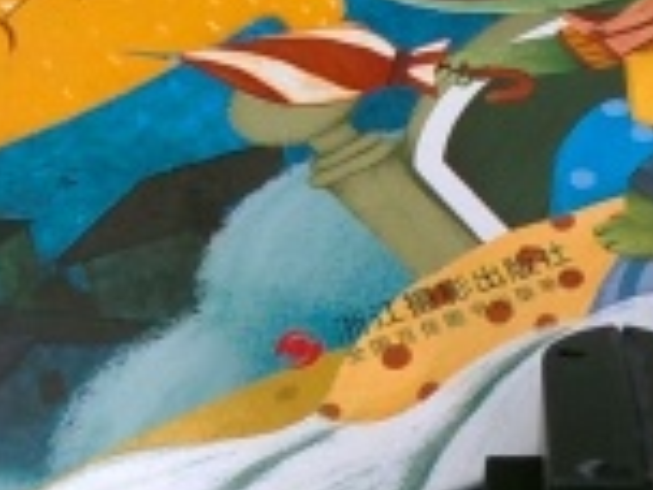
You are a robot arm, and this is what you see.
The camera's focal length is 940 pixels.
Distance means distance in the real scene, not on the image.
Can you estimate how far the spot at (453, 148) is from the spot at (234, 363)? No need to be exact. 4 cm
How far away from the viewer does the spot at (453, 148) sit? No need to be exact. 12 cm
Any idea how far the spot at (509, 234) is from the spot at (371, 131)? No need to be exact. 3 cm
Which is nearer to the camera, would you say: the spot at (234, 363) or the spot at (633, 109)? The spot at (234, 363)
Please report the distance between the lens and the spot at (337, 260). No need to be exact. 11 cm
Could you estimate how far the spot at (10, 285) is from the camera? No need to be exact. 11 cm
